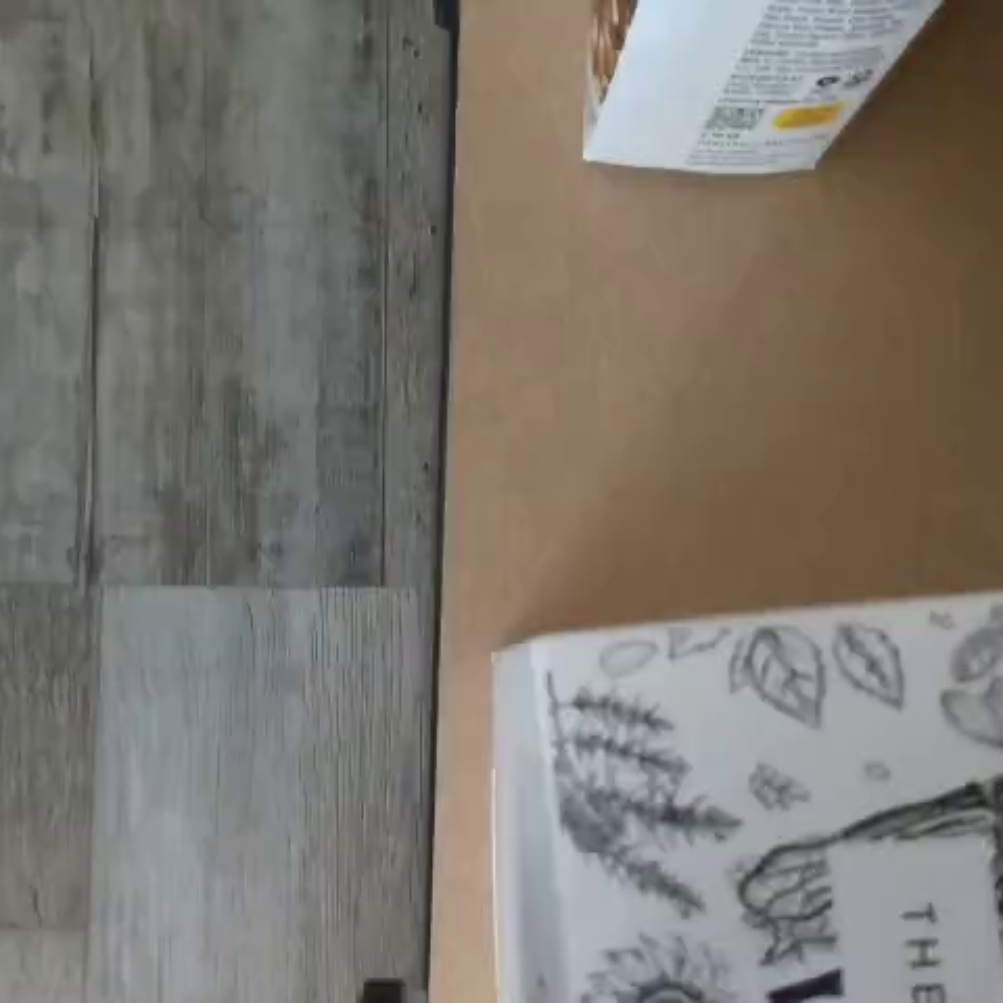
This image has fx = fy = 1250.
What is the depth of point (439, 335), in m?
0.385
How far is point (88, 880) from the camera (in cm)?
36.1
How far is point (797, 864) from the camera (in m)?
0.115
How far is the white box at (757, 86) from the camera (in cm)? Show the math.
Actual size ≈ 6.1 cm
Opposite edges: (590, 86), (874, 86)
Size in pixels = 874 - 590 = 284 px
Depth = focal length × actual size / size in pixels = 1250 × 6.1 / 284 = 26.8 cm
